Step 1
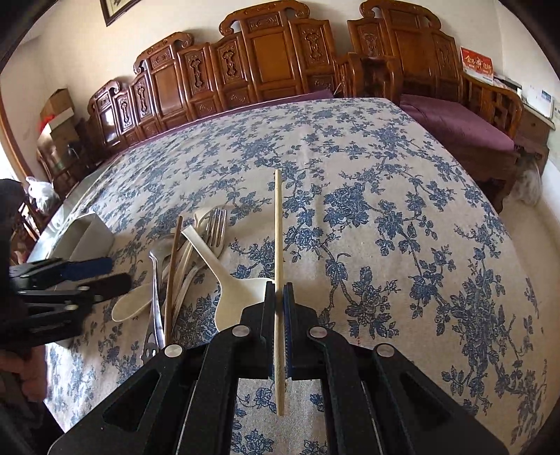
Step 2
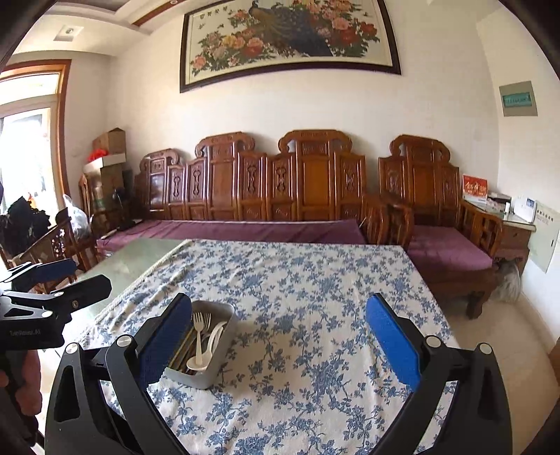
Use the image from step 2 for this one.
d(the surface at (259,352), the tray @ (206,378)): 13.2 cm
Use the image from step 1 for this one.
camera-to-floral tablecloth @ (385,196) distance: 21.1 cm
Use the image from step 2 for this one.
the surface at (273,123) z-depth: 144.3 cm
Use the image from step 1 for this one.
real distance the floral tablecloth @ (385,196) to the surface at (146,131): 164.6 cm
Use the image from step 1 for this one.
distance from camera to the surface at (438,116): 53.4 cm
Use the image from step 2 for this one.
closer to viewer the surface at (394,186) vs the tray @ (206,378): the tray @ (206,378)
